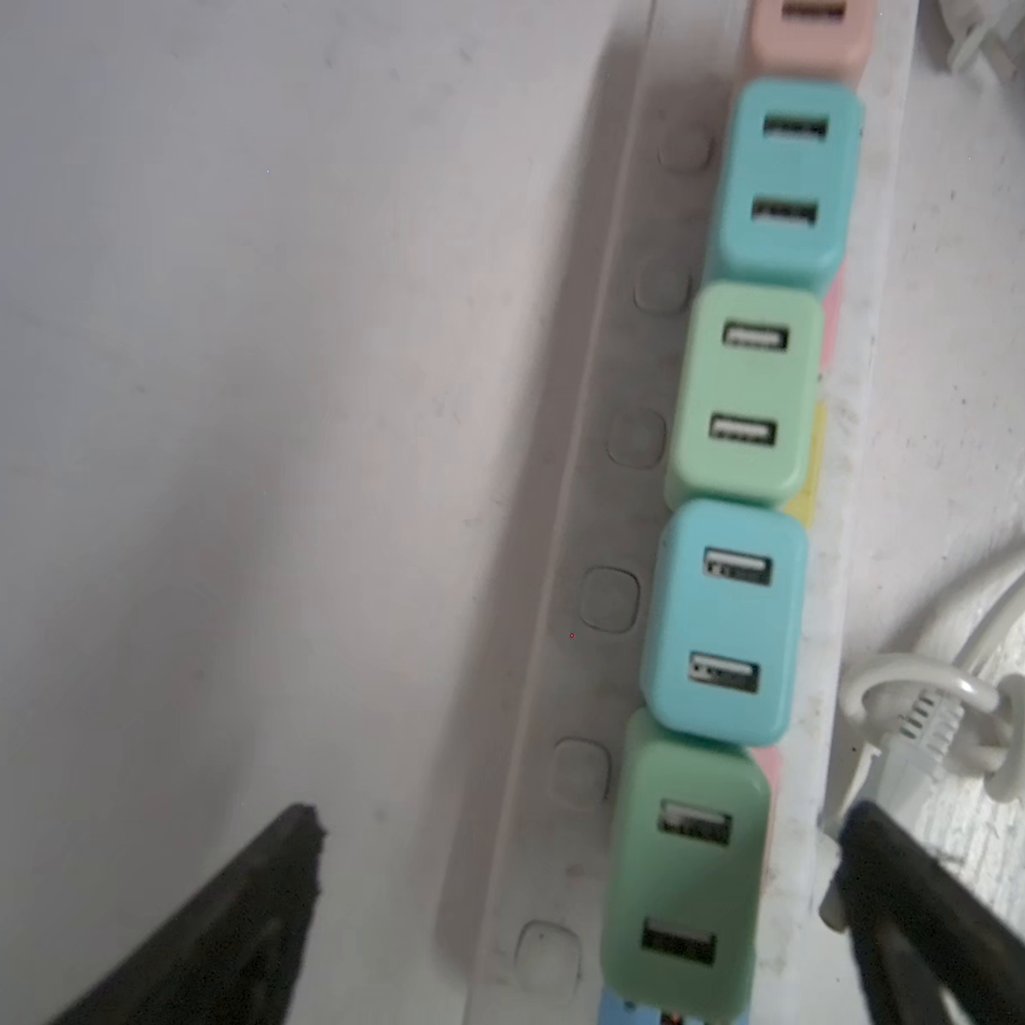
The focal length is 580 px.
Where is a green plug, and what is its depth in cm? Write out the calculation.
Pixel: (686, 877)
Edge pixels: (611, 859), (761, 876)
Apparent size = √((761 − 611)² + (876 − 859)²) = 151 px
Actual size ≈ 2.5 cm
Distance = focal length × actual size / apparent size = 580 × 2.5 / 151 = 9.6 cm
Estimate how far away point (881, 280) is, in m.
0.16
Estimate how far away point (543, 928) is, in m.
0.14
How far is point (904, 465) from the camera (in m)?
0.18
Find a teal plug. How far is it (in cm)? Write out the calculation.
Pixel: (724, 621)
Edge pixels: (650, 610), (801, 634)
Apparent size = √((801 − 650)² + (634 − 610)²) = 153 px
Actual size ≈ 2.7 cm
Distance = focal length × actual size / apparent size = 580 × 2.7 / 153 = 10.2 cm
